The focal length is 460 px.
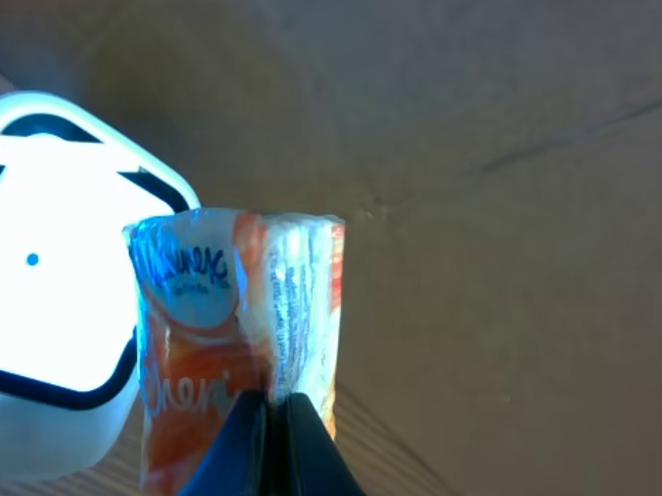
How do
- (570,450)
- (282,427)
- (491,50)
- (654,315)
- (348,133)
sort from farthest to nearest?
1. (570,450)
2. (654,315)
3. (348,133)
4. (491,50)
5. (282,427)

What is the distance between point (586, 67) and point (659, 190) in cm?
6.7

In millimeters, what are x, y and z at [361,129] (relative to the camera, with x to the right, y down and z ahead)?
(13, -54, 211)

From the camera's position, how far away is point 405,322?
12.09 inches

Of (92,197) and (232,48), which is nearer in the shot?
(92,197)

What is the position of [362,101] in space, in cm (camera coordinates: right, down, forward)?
(1.3, -6.4, 20.1)

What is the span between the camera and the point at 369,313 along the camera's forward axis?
309 mm

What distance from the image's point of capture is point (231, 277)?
0.304 feet

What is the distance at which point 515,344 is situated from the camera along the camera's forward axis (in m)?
0.297

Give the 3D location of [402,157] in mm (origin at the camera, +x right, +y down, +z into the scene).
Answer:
(32, -42, 218)

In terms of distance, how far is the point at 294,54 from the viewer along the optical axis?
19.1cm

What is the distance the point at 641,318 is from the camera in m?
0.259

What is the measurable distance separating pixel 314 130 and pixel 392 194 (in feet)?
0.167

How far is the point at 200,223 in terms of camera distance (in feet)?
0.312

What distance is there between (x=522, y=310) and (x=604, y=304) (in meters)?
0.039

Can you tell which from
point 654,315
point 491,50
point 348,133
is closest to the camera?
point 491,50

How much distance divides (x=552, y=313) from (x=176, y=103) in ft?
0.761

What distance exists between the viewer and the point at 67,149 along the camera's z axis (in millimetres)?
141

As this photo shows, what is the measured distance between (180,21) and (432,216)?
0.490 ft

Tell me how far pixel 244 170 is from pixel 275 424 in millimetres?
177

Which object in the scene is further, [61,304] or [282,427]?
[61,304]

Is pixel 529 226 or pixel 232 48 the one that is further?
pixel 529 226

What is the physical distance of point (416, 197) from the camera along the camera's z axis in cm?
23.2
